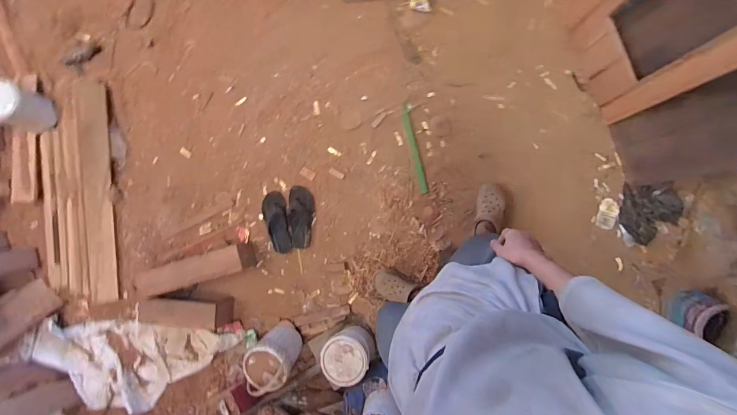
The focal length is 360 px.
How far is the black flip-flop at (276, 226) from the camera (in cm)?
161.5
